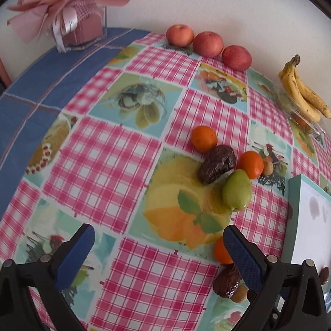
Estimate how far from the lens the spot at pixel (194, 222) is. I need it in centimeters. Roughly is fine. 17 centimeters
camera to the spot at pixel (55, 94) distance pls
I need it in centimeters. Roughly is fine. 21 centimeters
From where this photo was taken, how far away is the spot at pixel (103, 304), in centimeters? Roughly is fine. 11 centimeters
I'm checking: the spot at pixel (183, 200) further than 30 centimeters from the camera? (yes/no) no
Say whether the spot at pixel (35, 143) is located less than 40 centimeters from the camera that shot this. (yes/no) yes
